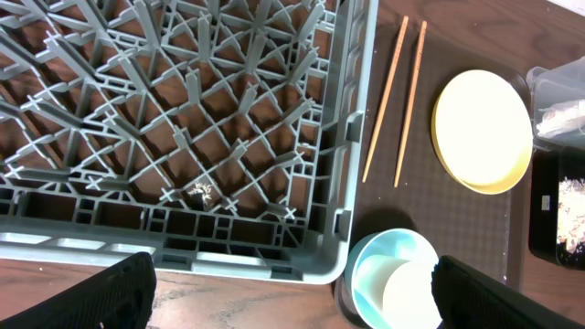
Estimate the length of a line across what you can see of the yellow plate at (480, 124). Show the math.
Physical size ≈ 18.3 cm
Edge pixels: (482, 70), (482, 193)
Size in the image = 193 - 70 = 123 px
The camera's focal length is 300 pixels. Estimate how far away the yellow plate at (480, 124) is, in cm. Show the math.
Depth = focal length * physical size / size in the image = 300 * 18.3 / 123 = 44.6 cm
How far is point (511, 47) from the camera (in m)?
0.49
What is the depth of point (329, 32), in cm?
38.8
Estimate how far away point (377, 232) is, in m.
0.39
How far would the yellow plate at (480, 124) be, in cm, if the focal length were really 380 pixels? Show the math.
Depth = focal length * physical size / size in the image = 380 * 18.3 / 123 = 56.5 cm
